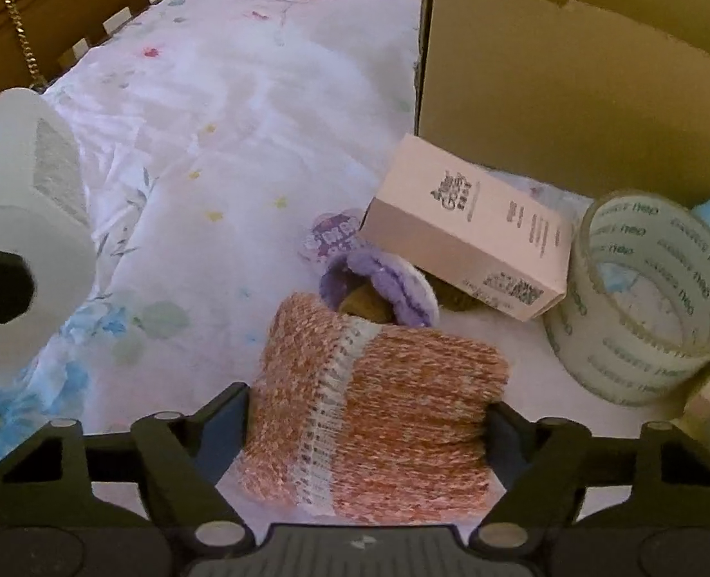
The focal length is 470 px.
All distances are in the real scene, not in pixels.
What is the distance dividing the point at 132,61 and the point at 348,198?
24.2 centimetres

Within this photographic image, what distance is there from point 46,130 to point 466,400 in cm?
14.6

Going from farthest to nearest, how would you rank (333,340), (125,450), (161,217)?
(161,217) → (333,340) → (125,450)

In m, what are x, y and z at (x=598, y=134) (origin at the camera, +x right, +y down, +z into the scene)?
(0.121, -0.076, 0.207)

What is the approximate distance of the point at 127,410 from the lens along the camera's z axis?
0.174 m

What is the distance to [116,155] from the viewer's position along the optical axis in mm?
259

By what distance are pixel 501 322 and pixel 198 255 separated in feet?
0.463

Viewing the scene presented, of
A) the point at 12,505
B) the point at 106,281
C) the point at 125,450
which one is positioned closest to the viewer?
the point at 12,505

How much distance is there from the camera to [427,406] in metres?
0.126

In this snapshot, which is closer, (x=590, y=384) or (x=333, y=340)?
(x=333, y=340)

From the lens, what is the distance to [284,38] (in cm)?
33.3

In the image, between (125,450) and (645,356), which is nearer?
(125,450)

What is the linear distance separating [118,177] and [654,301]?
0.297m

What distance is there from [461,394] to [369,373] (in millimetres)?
26

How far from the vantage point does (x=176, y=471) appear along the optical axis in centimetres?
7.2

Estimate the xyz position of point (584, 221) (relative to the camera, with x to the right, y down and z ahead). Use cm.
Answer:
(9.1, -2.6, 17.3)

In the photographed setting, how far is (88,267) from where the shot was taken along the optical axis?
104 millimetres

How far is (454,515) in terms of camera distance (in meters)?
0.124

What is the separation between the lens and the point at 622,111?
0.626ft

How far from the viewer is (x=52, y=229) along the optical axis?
94 mm

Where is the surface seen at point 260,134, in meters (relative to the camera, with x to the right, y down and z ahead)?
(-0.056, -0.090, 0.268)

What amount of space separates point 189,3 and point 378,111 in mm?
268

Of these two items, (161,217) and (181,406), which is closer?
(181,406)
